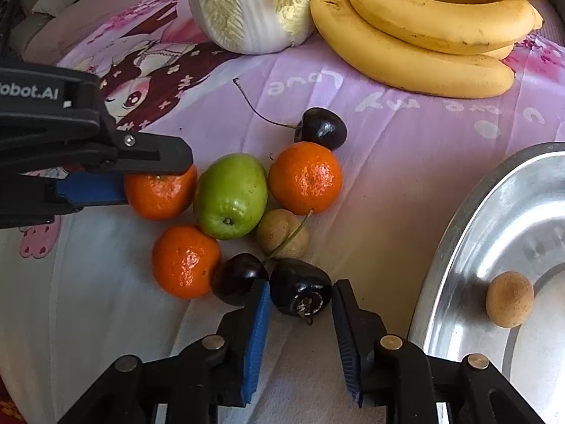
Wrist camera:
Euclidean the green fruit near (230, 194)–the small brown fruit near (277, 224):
3 centimetres.
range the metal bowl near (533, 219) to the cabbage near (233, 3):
24 centimetres.
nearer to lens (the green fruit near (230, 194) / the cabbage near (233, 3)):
The green fruit.
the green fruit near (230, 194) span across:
4 centimetres.
